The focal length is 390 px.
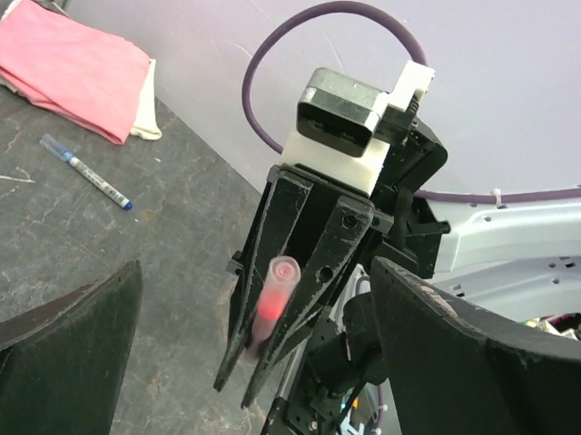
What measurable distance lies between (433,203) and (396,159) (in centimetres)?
8.7

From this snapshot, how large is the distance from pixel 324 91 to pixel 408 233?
17.1cm

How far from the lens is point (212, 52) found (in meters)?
0.695

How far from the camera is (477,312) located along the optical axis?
9.7 centimetres

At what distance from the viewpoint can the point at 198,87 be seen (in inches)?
28.63

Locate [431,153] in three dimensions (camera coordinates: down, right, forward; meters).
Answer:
(-0.047, 0.103, 0.297)

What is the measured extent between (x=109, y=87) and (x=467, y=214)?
1.688 ft

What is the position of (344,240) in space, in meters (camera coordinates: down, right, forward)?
(0.013, 0.030, 0.222)

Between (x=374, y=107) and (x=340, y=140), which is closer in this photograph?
(x=374, y=107)

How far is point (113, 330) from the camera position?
0.370 ft

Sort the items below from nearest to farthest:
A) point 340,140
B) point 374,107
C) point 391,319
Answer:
point 391,319, point 374,107, point 340,140

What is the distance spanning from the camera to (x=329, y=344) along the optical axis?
1.633 feet

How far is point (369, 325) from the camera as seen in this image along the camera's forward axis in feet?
1.442

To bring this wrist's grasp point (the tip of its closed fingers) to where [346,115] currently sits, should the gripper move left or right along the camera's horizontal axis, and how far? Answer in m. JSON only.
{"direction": "right", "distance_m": 0.041}

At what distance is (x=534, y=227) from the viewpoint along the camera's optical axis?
1.130 feet

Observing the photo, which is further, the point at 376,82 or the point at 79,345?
the point at 376,82

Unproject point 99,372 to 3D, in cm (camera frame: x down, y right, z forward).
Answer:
(4.3, -5.2, 10.3)

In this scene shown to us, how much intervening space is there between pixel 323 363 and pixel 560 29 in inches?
21.88

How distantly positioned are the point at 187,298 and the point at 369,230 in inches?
11.41

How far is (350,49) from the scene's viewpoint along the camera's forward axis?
0.642 meters

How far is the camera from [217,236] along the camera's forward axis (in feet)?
1.869

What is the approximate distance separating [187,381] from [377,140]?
0.309m

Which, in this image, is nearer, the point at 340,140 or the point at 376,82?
the point at 340,140

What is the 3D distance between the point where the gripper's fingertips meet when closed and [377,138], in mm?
116

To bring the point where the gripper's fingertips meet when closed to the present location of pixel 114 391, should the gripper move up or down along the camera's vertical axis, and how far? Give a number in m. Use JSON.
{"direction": "down", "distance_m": 0.034}

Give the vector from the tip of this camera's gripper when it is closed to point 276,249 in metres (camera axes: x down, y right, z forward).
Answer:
(-0.001, 0.005, 0.076)

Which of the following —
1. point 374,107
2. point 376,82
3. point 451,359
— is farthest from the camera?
point 376,82
